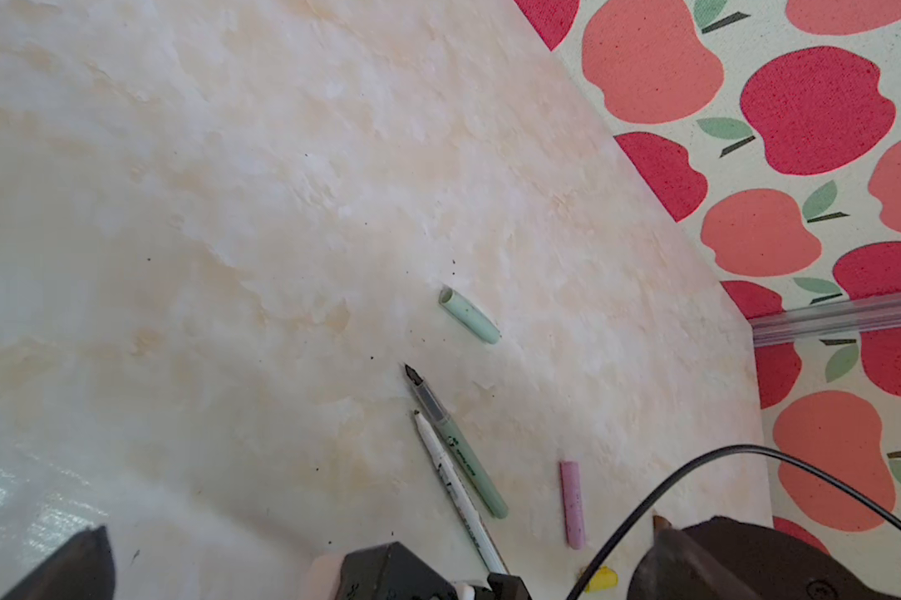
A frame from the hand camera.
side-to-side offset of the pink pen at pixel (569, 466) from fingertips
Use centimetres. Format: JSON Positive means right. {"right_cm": 15.6}
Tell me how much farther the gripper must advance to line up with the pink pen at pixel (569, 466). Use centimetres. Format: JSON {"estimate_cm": 25.6}
